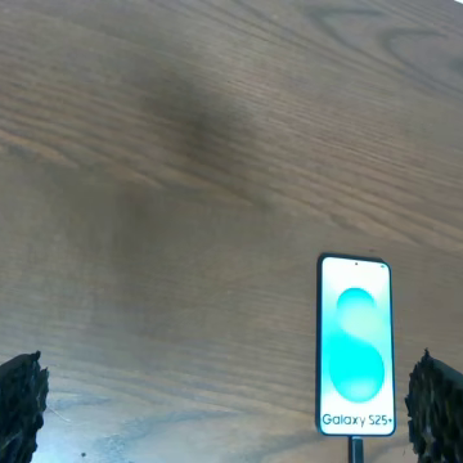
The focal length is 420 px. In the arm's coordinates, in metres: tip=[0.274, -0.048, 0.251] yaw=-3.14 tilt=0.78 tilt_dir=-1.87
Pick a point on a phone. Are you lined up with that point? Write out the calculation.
Phone: pixel (354, 306)
Going straight down, the gripper lands at: (137, 360)
Offset right in the picture ≈ 0.194 m
Offset up in the picture ≈ 0.050 m
Picture right, in the arm's axes = (cos(yaw), sin(yaw)) = (cos(-3.14), sin(-3.14)) = (-1.000, -0.002)
Picture up, in the arm's axes = (-sin(yaw), cos(yaw)) = (0.002, -1.000)
Move = offset right · picture right + offset up · picture up = 0.194 · (-1.000, -0.002) + 0.050 · (0.002, -1.000) = (-0.194, -0.050) m
Goal = tip + move = (0.274, -0.048) + (-0.194, -0.050) = (0.080, -0.098) m
Distance to move = √((-0.194)² + (-0.050)²) = 0.200 m
Lined up (within 0.02 m)? 0.200 ≥ 0.02, so no
